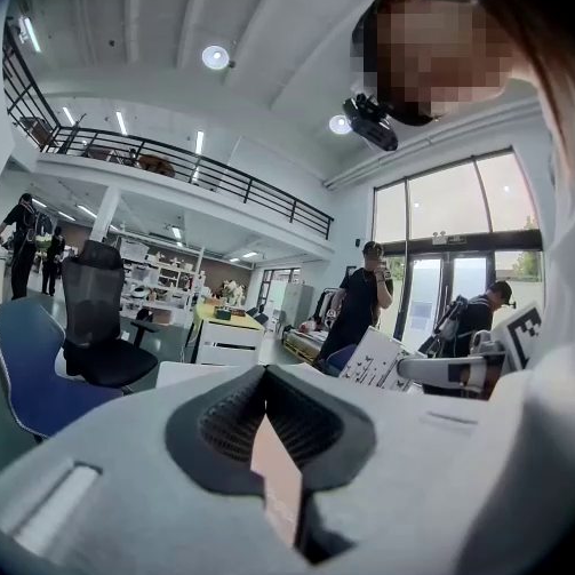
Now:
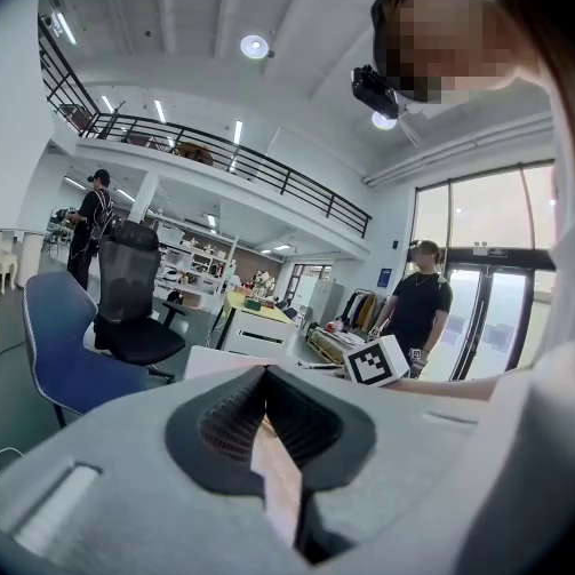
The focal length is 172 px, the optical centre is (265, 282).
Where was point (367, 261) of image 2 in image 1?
[332, 260]
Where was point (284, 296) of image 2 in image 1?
[256, 303]
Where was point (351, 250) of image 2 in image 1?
[316, 252]
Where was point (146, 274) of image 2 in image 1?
[112, 294]
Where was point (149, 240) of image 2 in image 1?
[111, 258]
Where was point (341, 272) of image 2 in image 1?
[309, 274]
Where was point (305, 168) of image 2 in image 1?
[267, 176]
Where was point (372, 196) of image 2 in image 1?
[332, 198]
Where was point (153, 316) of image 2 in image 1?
[123, 336]
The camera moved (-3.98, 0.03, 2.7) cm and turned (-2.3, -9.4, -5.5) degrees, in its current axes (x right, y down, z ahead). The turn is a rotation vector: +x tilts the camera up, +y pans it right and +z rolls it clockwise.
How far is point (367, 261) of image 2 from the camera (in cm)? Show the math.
Match in image 1: (332, 260)
Lens distortion: too large to triangulate
Estimated depth ≈ 413.7 cm
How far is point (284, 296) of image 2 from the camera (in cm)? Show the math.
Match in image 1: (256, 303)
Lens distortion: small
Corrected for the turn = (256, 303) rotated by (2.3, 9.4, 5.5) degrees = (283, 296)
Shift in x = 283 - 284 = -1 px, too small to triangulate
Estimated depth ≈ 695.2 cm
